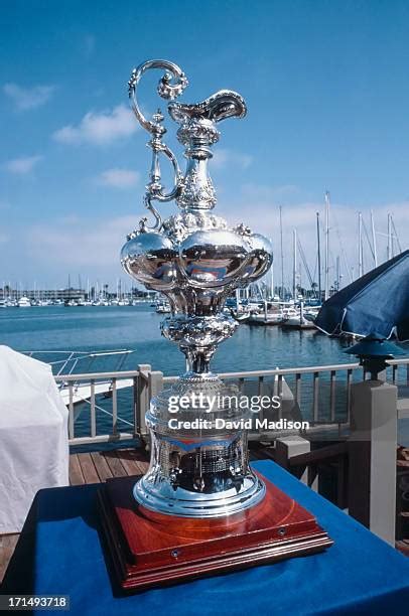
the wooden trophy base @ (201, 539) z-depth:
43.1 in.
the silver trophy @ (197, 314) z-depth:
50.8 in.
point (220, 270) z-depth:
46.1 in.
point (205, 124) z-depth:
51.3 in.
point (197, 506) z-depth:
46.8 in.
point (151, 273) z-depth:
46.9 in.
